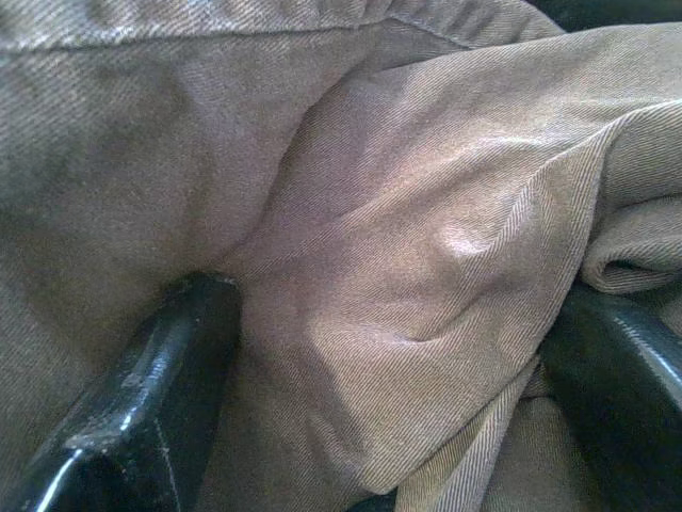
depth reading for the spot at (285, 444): 0.087 metres
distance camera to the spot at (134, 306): 0.079 metres
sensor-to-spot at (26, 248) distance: 0.061 metres
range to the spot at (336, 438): 0.082 metres
